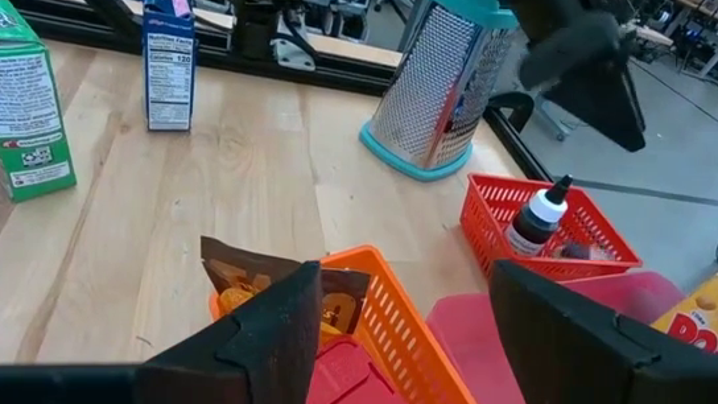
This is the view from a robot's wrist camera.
In a camera coordinate system whose z axis points into the scene, would the white cap seen at [540, 215] sit at a lower z than the brown packet seen at [250, 275]? -> no
To approach the white cap seen at [540, 215] from the side away from the brown packet seen at [250, 275], do I come in from the left or right, in the camera view? -> right
With x increasing to the right across the image, is the x-coordinate of the white cap seen at [540, 215] greater than that of the brown packet seen at [250, 275]? -> yes
Imagine walking toward the camera from a point far beyond both objects along its line of sight. Which would you reach first, the brown packet seen at [250, 275] or the white cap seen at [540, 215]? -> the white cap
